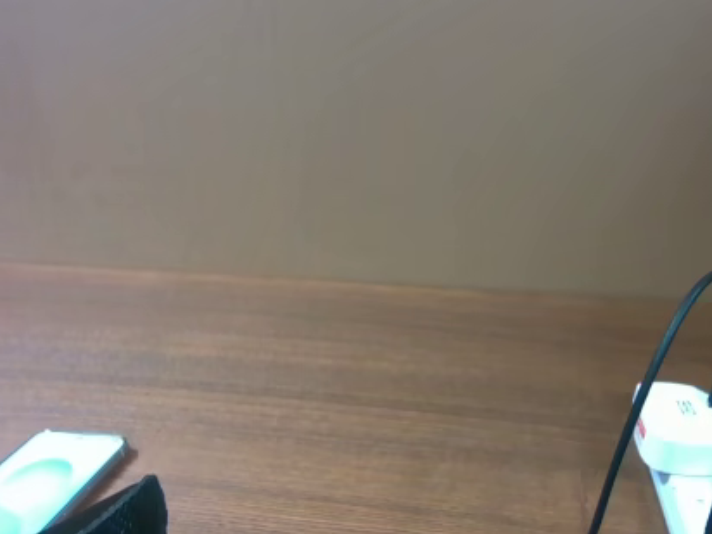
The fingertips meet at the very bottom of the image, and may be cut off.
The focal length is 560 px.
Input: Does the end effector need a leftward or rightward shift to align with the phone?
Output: Left, as far as I can tell.
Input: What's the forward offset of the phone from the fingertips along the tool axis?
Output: The phone is 0.187 meters ahead.
